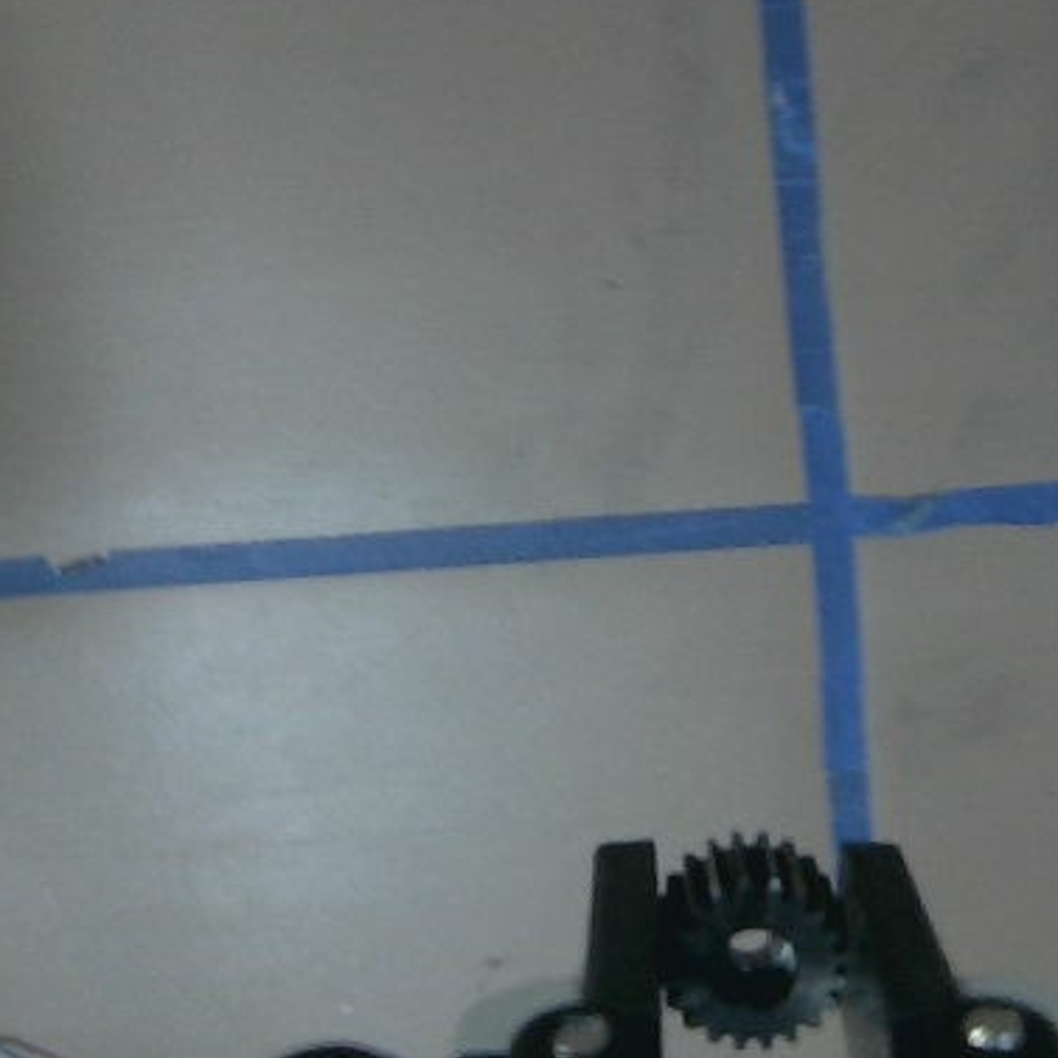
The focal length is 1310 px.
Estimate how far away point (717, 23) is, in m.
0.283
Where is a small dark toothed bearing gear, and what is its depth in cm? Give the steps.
Location: (753, 919)
Opposite edges: (663, 940), (843, 940)
Apparent size = 843 - 663 = 180 px
True size ≈ 1.8 cm
Depth = focal length * true size / apparent size = 1310 * 1.8 / 180 = 13.1 cm
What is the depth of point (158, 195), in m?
0.301
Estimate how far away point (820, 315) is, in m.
0.295
